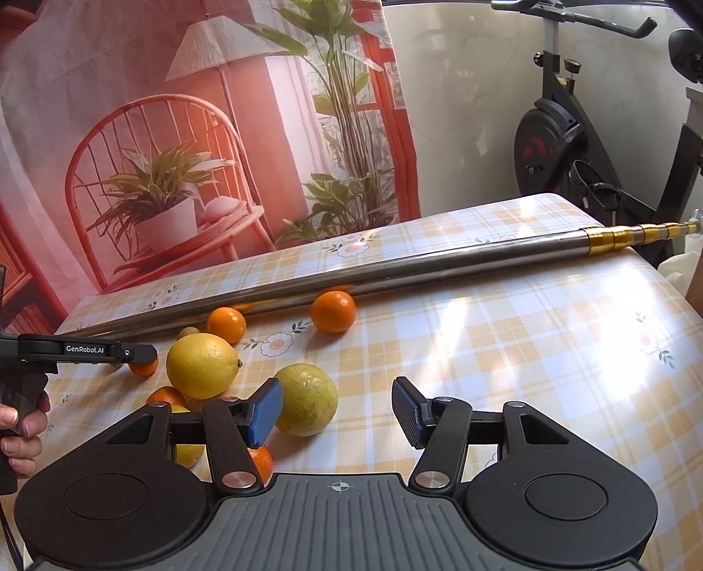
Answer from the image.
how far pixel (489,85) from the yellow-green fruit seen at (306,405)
140.8 centimetres
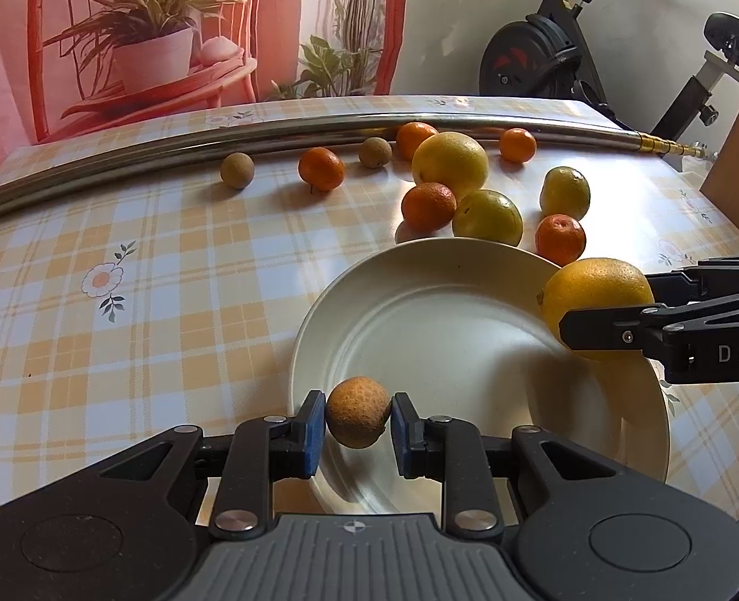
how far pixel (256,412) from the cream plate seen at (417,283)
11.4 centimetres
